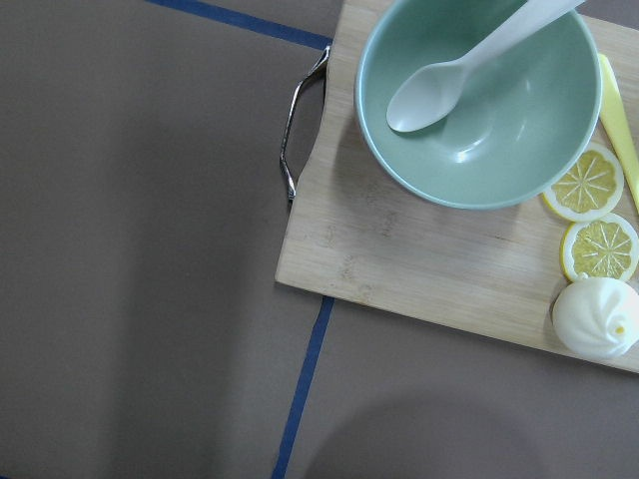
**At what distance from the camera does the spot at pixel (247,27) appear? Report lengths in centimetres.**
The spot at pixel (247,27) sits about 33.7 cm away.

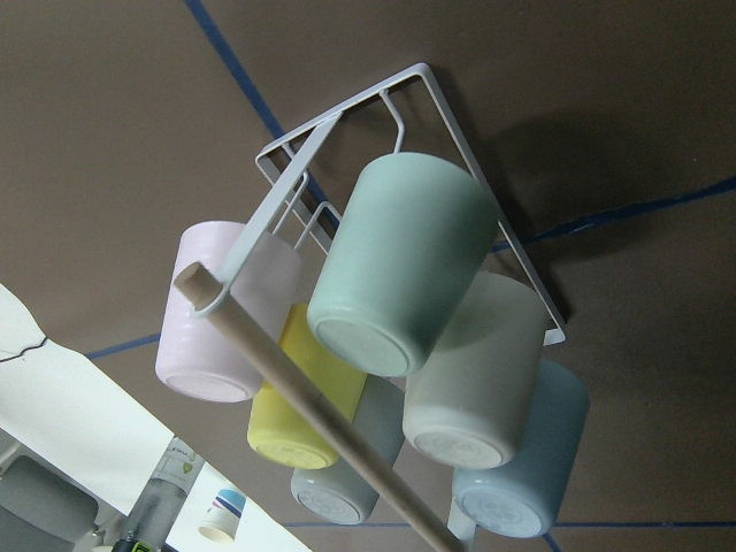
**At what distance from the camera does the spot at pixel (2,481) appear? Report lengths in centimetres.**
The spot at pixel (2,481) sits about 201.1 cm away.

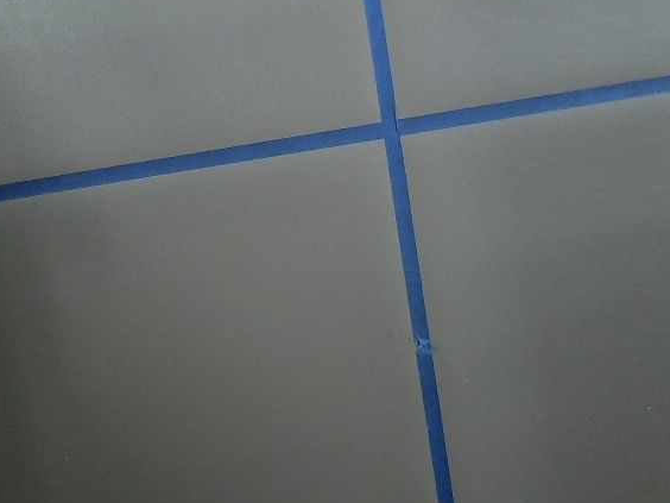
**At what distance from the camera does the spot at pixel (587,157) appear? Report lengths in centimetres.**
The spot at pixel (587,157) sits about 33.6 cm away.

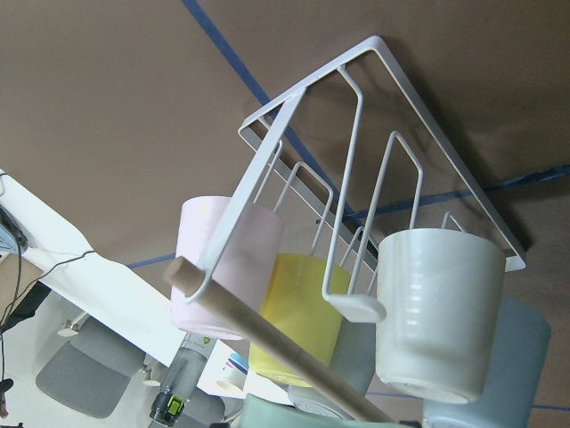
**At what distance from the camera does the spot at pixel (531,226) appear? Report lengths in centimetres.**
The spot at pixel (531,226) sits about 32.4 cm away.

